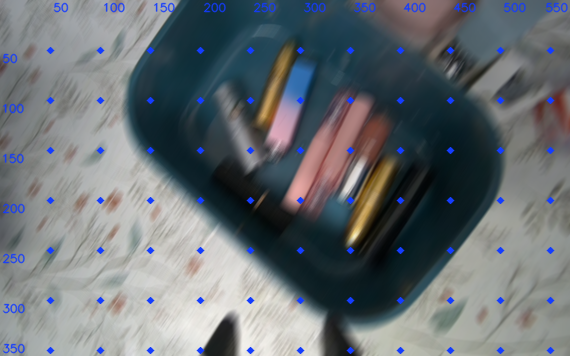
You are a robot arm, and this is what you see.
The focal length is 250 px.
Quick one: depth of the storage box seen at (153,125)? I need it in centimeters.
~21.4 cm
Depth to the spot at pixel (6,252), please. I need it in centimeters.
~26.3 cm
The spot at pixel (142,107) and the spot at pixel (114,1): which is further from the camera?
the spot at pixel (114,1)
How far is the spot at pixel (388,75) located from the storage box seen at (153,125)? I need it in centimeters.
~19.0 cm
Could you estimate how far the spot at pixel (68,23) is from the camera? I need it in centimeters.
~27.4 cm
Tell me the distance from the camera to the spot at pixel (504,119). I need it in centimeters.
~19.2 cm
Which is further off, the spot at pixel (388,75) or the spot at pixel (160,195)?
the spot at pixel (160,195)
